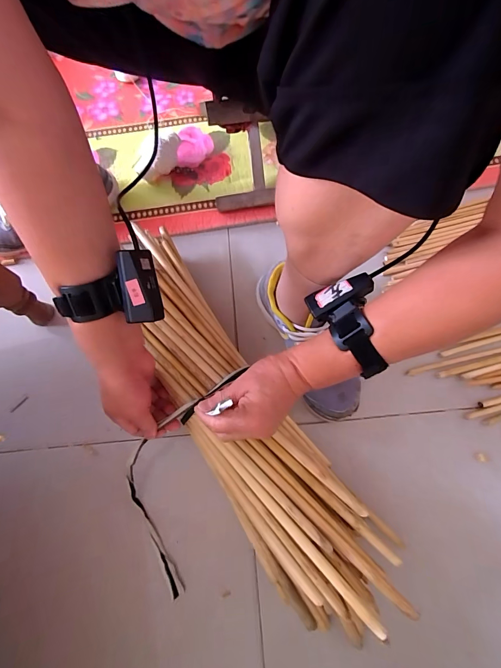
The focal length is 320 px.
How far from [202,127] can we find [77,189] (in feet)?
1.64

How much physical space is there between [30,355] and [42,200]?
1.178 feet

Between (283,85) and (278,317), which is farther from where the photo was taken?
(278,317)

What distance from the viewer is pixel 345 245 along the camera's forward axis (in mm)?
270

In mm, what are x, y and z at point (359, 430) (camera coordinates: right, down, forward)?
(166, 145, 494)

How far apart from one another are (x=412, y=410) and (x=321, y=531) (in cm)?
24.3

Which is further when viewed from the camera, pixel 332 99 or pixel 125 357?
pixel 125 357

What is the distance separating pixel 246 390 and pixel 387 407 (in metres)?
0.27

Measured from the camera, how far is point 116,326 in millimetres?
333

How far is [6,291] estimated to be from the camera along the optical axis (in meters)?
0.45

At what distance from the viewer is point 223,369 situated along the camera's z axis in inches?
16.71

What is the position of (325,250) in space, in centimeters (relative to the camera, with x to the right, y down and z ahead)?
(6.8, -7.6, 29.3)

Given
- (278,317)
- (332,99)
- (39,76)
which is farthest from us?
(278,317)

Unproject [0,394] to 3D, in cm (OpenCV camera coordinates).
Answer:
(-37.6, 9.0, 48.9)

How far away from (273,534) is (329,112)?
1.258 ft

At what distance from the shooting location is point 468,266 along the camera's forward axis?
0.25 meters

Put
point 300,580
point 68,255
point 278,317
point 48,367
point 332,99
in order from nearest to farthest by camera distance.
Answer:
1. point 332,99
2. point 68,255
3. point 300,580
4. point 278,317
5. point 48,367

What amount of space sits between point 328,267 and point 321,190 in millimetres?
124

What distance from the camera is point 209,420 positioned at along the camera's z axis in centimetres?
34.0

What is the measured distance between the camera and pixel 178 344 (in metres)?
0.43

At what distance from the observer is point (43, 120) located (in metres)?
0.24

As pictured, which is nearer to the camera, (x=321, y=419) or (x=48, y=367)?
(x=321, y=419)

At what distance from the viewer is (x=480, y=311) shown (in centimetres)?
24.8
